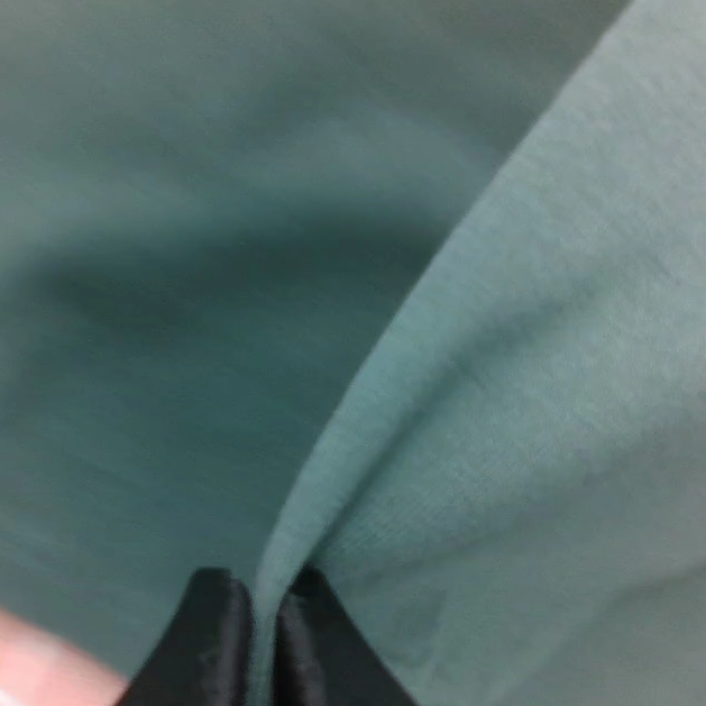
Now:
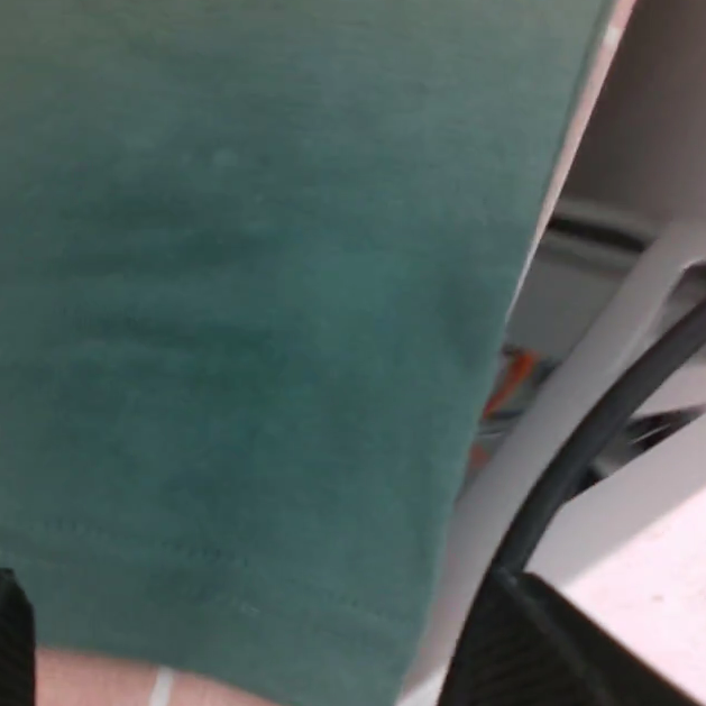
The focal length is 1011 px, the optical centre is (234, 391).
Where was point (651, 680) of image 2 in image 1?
on the gripper
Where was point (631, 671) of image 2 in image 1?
on the gripper
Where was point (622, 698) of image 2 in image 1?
on the gripper
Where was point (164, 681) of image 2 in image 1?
out of view
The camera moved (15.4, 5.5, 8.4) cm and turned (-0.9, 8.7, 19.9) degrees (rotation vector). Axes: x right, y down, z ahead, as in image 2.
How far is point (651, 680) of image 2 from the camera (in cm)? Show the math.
In image 1: it moves with the camera, so can't triangulate
Estimated depth ~ 8.9 cm
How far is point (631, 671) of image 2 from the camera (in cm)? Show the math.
In image 1: it moves with the camera, so can't triangulate
Estimated depth ~ 9.1 cm
